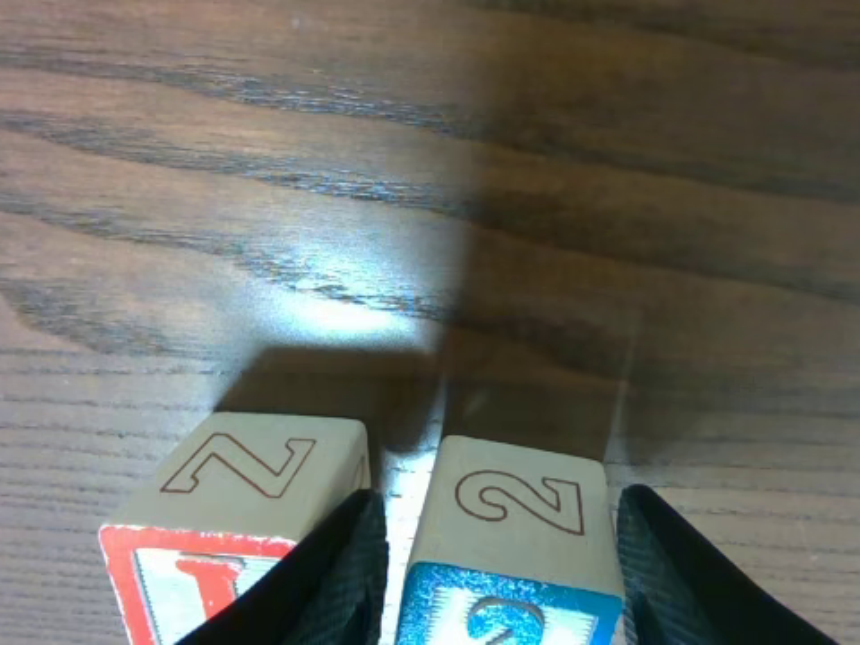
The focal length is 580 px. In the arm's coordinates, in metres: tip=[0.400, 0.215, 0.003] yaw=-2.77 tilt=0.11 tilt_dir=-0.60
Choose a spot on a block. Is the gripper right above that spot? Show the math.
Block: pixel (258, 473)
Going straight down, the gripper lands at: (493, 533)
Gap right in the image: about -0.036 m
Gap up in the image: about 0.011 m
Image right, in the arm's axes = (cos(yaw), sin(yaw)) = (cos(-2.77), sin(-2.77)) = (-0.932, -0.363)
Image up, in the arm's axes = (-sin(yaw), cos(yaw)) = (0.363, -0.932)
Move = gap right * image right + gap up * image up = -0.036 * (-0.932, -0.363) + 0.011 * (0.363, -0.932) = (0.038, 0.003) m
Goal = tip + move = (0.400, 0.215) + (0.038, 0.003) = (0.438, 0.218) m
Length of the move = sqrt(0.038^2 + 0.003^2) = 0.038 m
Lined up (within 0.02 m)? 0.038 >= 0.02, so no
